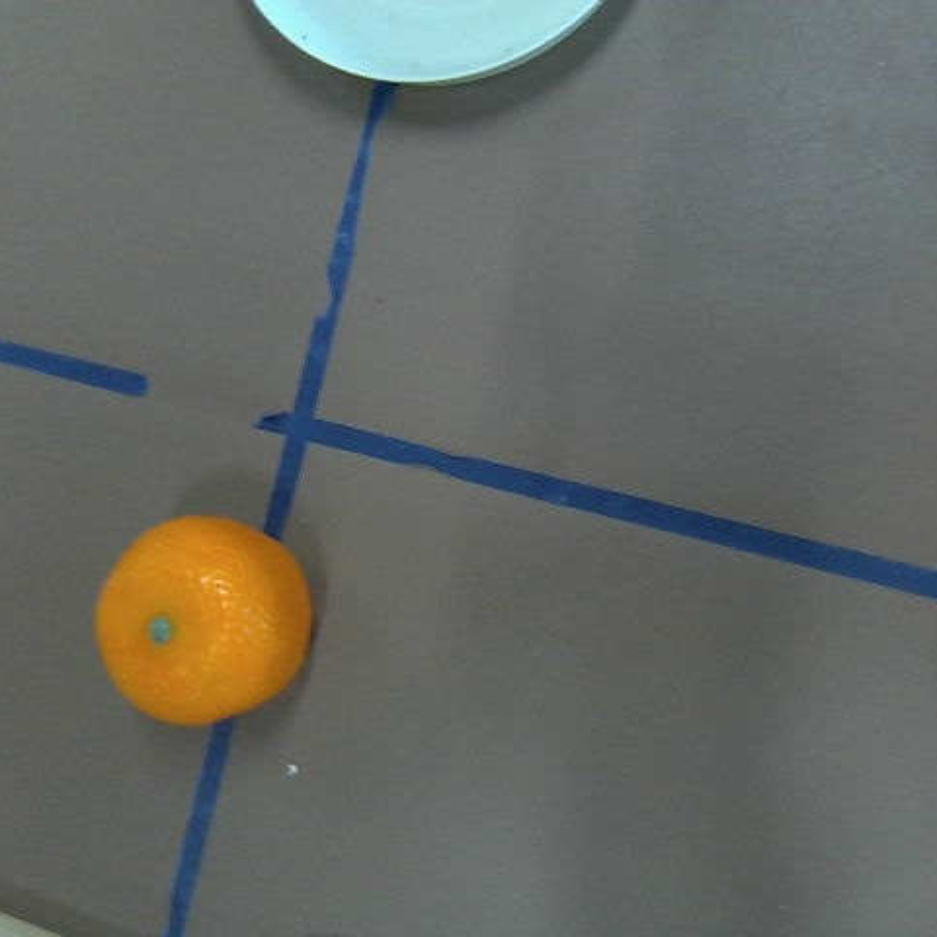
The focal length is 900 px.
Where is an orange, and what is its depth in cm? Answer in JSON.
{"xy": [203, 604], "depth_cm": 31.3}
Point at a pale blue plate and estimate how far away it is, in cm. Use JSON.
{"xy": [385, 40], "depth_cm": 36.0}
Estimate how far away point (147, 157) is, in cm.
38.7
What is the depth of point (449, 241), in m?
0.36
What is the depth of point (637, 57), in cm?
34.8
